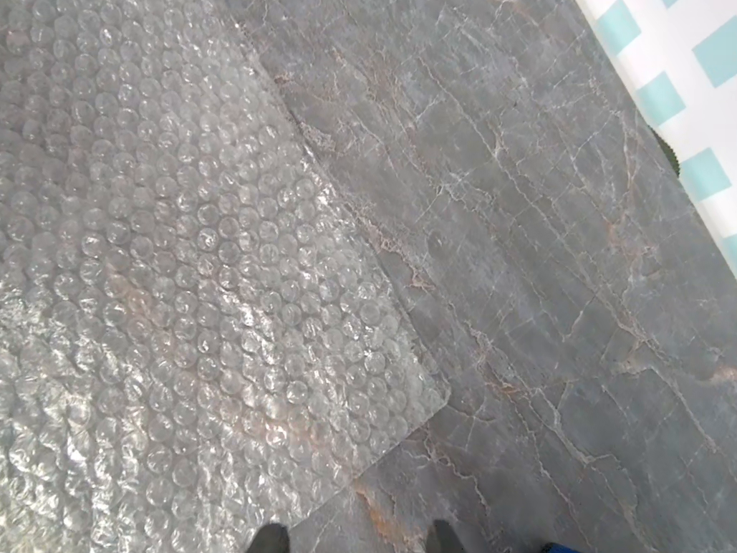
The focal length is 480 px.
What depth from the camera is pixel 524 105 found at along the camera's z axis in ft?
1.00

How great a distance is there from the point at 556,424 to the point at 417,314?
0.299 feet

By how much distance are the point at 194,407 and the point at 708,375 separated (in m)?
0.29

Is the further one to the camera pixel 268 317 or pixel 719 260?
pixel 719 260

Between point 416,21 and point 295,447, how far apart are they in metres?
0.24

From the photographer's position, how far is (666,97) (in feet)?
1.20

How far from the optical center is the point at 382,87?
0.27 m

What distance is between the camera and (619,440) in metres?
0.26

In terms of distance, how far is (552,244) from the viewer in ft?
0.93

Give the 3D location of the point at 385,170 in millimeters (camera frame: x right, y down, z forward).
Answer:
(9, -53, 260)

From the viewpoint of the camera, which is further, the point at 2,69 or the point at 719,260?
the point at 719,260

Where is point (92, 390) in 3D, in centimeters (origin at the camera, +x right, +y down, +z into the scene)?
(-11.1, 4.2, 18.8)

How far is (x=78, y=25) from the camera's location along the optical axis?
0.747 feet

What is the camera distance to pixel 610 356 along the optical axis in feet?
0.90

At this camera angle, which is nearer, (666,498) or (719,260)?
(666,498)

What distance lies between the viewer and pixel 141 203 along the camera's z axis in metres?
0.21

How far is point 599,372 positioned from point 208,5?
280 millimetres
